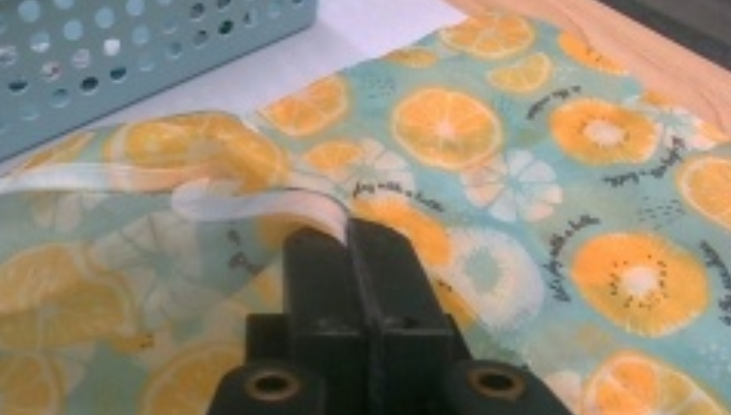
The difference in camera distance, the surface at [483, 47] minus the surface at [717, 225], is 0.07 m.
The range from the camera to the surface at [351, 66] is 0.35 m.
Along the camera's viewing axis, the surface at [563, 201] is 0.29 m out.
